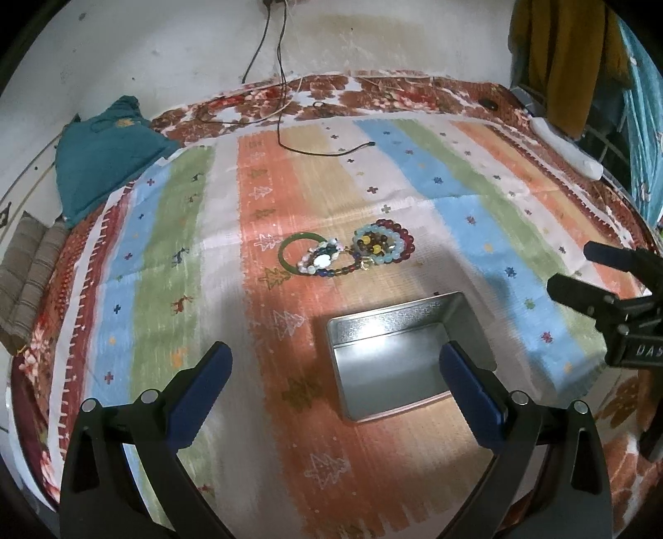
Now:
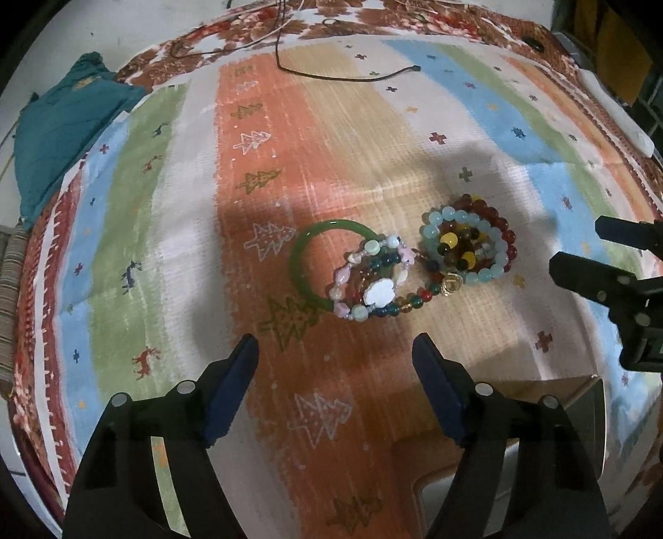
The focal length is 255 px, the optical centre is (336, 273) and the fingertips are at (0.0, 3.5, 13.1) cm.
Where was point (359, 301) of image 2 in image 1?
[311, 264]
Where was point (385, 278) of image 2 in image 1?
[325, 254]
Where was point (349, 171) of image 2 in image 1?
[314, 210]
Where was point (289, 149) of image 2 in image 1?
[282, 198]
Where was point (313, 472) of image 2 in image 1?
[277, 356]
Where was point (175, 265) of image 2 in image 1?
[211, 251]
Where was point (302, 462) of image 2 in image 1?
[271, 348]
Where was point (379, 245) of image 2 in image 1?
[326, 243]
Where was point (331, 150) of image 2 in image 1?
[305, 199]
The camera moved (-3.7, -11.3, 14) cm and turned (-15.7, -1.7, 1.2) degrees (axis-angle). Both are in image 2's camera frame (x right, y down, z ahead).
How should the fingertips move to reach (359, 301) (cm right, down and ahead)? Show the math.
Same point in image 1: (311, 264)
Lens distortion: small
Corrected for the turn = (311, 264) rotated by (15.7, 1.7, -1.2) degrees = (317, 192)
Shift in y = 192 - 301 = -109 px
Pixels from centre = 192 - 273 = -81 px
Depth = (focal length * move down - pixels from centre * move ahead) / shift = (255 * (-11.3) - (-81) * 14) / (-109) = (-2881.5 - (-1134)) / (-109) = -1747.5 / (-109) = 16.0 cm
Right of the camera = (x - centre x) * depth / focal length = (359 - 336) * 16.0 / 255 = 1.4 cm
Down from the camera = (y - centre y) * depth / focal length = (301 - 273) * 16.0 / 255 = 1.8 cm
Offset = (right, down, depth) - fingertips = (1.4, 1.8, 16.0) - (0.0, 3.5, 13.1) = (1.4, -1.7, 2.9) cm
Between the fingers? no
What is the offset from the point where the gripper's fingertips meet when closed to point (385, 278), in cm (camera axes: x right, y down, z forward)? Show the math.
Same point in image 1: (325, 254)
Lens distortion: small
Corrected for the turn = (325, 254) rotated by (15.7, 1.7, -1.2) degrees = (331, 181)
Shift in y = 181 - 278 = -97 px
Pixels from centre = 181 - 273 = -92 px
Depth = (focal length * move down - pixels from centre * move ahead) / shift = (255 * (-11.3) - (-92) * 14) / (-97) = (-2881.5 - (-1288)) / (-97) = -1593.5 / (-97) = 16.4 cm
Right of the camera = (x - centre x) * depth / focal length = (385 - 336) * 16.4 / 255 = 3.2 cm
Down from the camera = (y - centre y) * depth / focal length = (278 - 273) * 16.4 / 255 = 0.3 cm
Offset = (right, down, depth) - fingertips = (3.2, 0.3, 16.4) - (0.0, 3.5, 13.1) = (3.2, -3.2, 3.3) cm
Between the fingers? no
